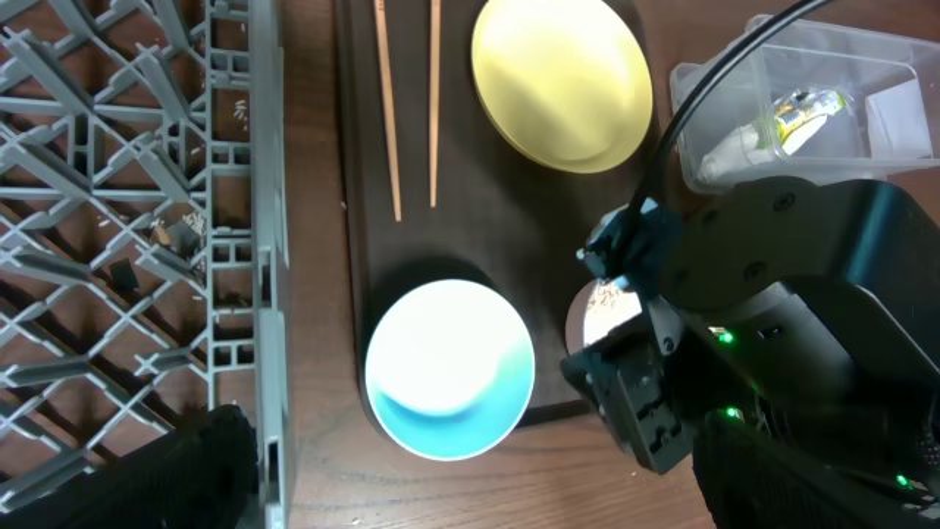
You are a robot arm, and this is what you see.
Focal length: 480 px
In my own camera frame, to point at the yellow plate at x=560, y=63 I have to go up.
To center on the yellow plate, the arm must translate right.
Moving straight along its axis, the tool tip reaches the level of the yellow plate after 40.9 cm.
